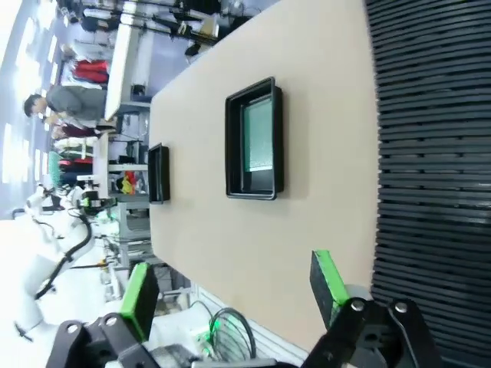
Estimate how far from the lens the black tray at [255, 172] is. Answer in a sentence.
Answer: The range from the camera to the black tray at [255, 172] is 48.8cm.
